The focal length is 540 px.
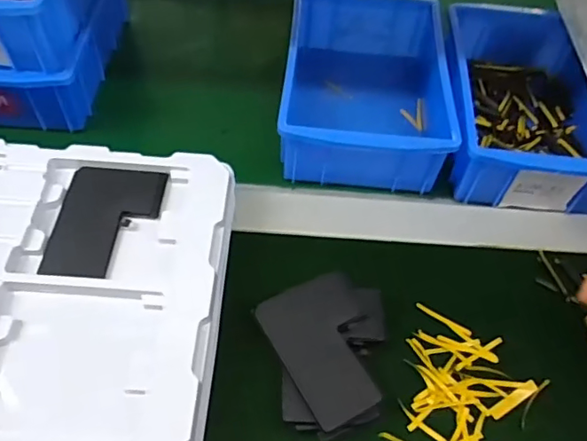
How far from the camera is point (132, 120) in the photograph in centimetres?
56.0

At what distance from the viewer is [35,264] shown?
338mm

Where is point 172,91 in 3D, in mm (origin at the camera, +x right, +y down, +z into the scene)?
(-129, -137, 574)

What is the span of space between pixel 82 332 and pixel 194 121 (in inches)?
11.93

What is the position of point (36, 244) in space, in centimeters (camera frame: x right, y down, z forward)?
(-16.5, 1.5, 34.5)

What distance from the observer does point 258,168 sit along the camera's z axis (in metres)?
0.555

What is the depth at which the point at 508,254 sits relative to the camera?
403 mm

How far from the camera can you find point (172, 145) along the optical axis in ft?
1.828

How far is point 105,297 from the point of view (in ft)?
1.082

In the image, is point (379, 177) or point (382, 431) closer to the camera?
point (382, 431)

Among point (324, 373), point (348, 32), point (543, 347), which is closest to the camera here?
point (324, 373)

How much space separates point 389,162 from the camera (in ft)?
1.365

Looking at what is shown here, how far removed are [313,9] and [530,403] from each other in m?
0.388

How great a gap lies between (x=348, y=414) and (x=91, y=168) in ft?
0.802

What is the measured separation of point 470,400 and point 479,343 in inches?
1.61

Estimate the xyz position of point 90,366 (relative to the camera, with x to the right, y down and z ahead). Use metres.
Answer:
(-0.116, 0.083, 0.306)

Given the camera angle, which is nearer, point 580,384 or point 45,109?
point 580,384

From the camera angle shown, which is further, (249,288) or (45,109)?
(45,109)

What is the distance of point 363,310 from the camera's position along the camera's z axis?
0.350 meters

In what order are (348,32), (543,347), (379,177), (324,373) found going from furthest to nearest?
(348,32) → (379,177) → (543,347) → (324,373)

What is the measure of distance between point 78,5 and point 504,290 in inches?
15.67

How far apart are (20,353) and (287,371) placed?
154 mm

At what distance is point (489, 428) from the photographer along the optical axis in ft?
1.068
